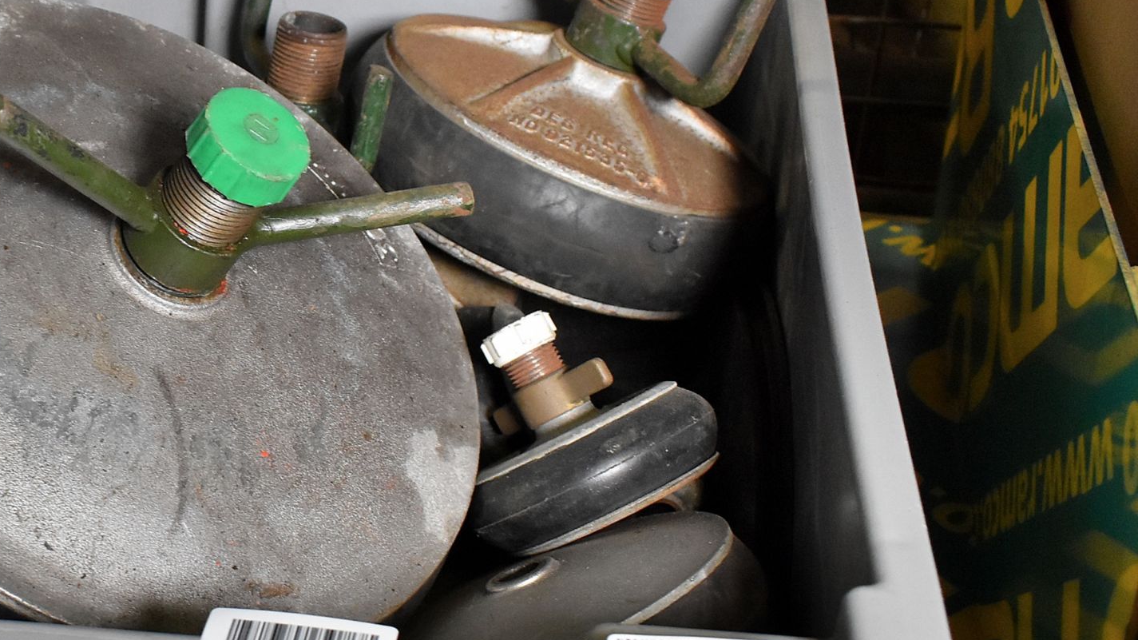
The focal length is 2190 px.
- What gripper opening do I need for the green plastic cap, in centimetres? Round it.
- 4 centimeters
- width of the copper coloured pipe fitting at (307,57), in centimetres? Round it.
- 3 centimeters
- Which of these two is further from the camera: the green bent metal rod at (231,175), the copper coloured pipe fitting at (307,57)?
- the copper coloured pipe fitting
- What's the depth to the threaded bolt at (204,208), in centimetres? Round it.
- 71 centimeters
